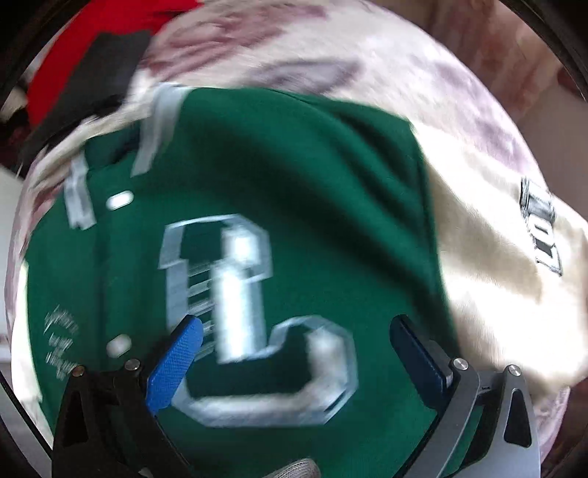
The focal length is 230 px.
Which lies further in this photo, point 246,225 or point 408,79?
point 408,79

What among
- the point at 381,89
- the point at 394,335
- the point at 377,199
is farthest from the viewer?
the point at 381,89

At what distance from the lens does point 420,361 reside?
2.97 inches

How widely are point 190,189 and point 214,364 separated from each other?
125mm

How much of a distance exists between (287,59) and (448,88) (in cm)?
25.4

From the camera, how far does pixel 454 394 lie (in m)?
0.05

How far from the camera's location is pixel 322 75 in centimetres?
22.3

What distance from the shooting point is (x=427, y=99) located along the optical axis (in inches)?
8.14

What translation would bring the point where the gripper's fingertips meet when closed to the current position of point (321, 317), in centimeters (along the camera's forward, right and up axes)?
(0.4, 1.6, -0.8)

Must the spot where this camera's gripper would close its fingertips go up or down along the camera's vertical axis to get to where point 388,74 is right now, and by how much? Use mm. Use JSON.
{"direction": "up", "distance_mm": 266}

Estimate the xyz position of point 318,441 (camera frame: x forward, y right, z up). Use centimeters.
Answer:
(10.4, 1.5, -12.4)

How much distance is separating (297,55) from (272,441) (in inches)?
16.73

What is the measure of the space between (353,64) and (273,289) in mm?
303

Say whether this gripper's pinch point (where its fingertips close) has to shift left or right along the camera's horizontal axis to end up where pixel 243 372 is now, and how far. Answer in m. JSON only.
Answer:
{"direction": "left", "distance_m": 0.032}

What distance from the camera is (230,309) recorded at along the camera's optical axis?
0.13m

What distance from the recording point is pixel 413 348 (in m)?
0.08

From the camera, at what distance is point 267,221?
151 mm

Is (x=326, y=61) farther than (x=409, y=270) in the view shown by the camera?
Yes

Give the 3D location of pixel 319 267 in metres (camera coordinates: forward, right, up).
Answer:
(0.144, 0.015, -0.013)

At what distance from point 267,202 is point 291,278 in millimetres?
53

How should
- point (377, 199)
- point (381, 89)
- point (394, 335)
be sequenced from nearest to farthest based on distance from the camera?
point (394, 335) → point (377, 199) → point (381, 89)

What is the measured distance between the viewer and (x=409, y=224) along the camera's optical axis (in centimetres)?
14.5

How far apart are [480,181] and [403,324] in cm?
18.9

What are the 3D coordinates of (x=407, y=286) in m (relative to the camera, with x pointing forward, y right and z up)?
(0.138, 0.075, -0.026)

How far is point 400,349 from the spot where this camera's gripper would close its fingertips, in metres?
0.06

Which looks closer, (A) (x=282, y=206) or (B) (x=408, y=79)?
(A) (x=282, y=206)

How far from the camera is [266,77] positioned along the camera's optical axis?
0.23 m
